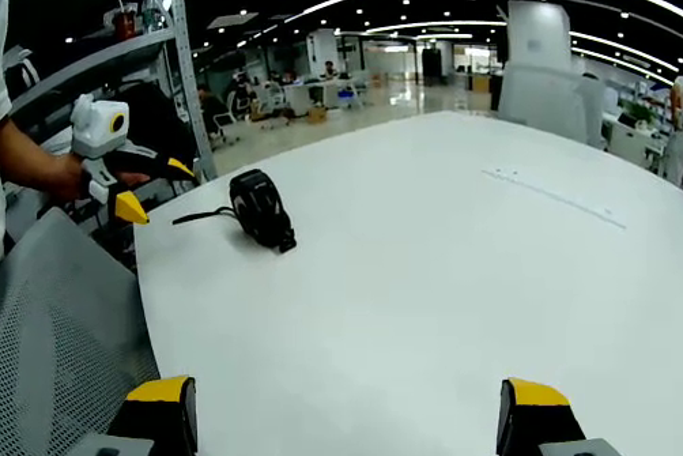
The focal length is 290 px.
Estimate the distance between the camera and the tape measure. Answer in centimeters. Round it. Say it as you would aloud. thirty-four centimetres
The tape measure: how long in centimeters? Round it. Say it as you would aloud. eleven centimetres
